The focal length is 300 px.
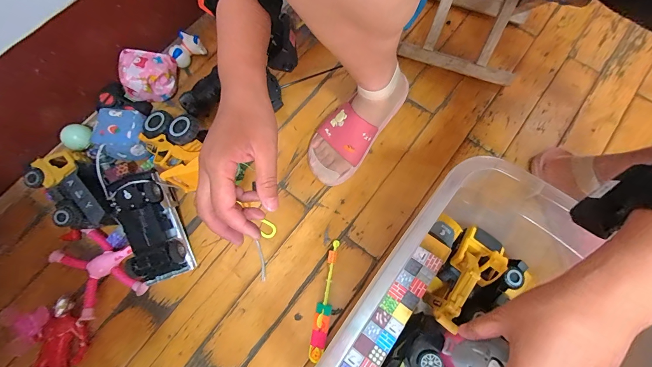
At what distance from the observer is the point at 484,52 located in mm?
569

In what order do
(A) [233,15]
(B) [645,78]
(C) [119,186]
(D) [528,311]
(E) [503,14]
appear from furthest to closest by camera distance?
(B) [645,78] > (E) [503,14] > (C) [119,186] > (A) [233,15] > (D) [528,311]

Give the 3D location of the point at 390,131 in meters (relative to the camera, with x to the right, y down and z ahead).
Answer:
(0.127, -0.102, 0.581)

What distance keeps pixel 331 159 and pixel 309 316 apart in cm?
27.0

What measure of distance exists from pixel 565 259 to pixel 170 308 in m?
0.682

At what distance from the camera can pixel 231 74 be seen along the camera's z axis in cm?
27.5

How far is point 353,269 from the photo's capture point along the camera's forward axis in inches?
20.14

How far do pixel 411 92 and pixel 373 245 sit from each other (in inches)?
12.70

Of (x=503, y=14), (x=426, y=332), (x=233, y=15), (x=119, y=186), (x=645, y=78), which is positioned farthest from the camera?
(x=645, y=78)

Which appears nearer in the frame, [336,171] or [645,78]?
[336,171]

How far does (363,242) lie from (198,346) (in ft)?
1.056

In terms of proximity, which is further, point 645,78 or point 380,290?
point 645,78

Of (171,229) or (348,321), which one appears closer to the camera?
(348,321)

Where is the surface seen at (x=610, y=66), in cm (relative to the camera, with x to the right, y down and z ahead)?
(60.5, -24.9, 61.7)

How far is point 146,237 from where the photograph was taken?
18.75 inches

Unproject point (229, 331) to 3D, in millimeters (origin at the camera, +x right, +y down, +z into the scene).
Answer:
(-159, 244, 493)

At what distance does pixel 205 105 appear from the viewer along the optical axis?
54.9 centimetres

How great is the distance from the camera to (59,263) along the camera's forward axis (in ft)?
1.710

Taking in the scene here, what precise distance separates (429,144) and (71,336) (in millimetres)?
695

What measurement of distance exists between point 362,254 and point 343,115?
24.7 cm

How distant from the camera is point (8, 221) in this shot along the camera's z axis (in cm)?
59.3

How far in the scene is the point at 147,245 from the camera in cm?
47.5

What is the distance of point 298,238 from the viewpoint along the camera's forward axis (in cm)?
53.0
